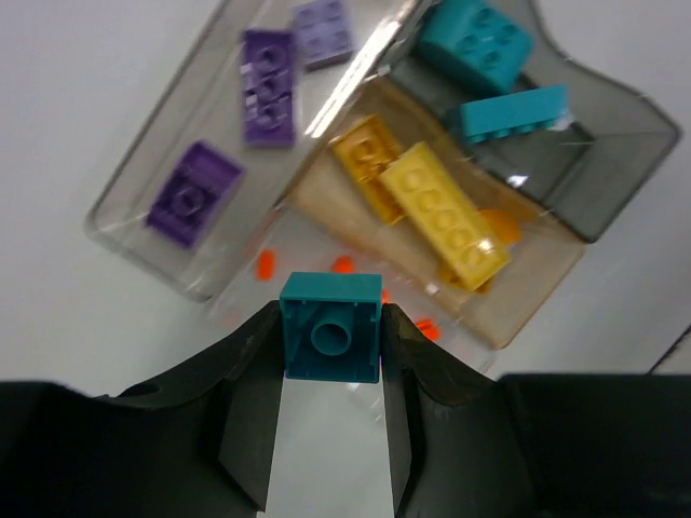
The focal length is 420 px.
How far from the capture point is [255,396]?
99 millimetres

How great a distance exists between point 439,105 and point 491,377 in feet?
0.68

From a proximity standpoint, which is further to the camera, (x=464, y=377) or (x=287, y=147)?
(x=287, y=147)

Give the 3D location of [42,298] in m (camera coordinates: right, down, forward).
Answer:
(-0.211, 0.023, 0.287)

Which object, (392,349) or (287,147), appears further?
(287,147)

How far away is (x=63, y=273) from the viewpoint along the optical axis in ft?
0.93

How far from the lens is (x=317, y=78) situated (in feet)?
0.87

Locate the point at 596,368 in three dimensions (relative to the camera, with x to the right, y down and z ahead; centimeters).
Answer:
(20.1, 8.4, 33.9)

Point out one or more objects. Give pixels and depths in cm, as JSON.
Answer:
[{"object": "teal brick", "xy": [330, 344], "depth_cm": 14.0}]

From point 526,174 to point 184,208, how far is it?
0.23 m

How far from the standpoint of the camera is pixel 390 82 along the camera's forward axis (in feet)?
0.70

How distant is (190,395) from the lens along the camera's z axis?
7.0cm

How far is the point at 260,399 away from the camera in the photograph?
10.5 cm

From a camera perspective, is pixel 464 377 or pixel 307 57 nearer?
pixel 464 377

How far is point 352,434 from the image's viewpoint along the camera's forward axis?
33.4 centimetres

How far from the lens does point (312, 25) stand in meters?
0.24

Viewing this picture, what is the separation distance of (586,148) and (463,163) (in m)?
0.11

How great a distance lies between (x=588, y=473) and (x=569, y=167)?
1.024 feet
